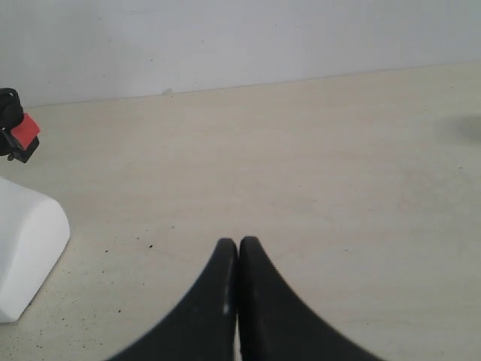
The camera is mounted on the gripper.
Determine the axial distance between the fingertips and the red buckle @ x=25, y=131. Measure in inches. 8.3 in.
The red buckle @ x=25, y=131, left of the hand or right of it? Left.
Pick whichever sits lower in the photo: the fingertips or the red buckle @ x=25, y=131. The fingertips.
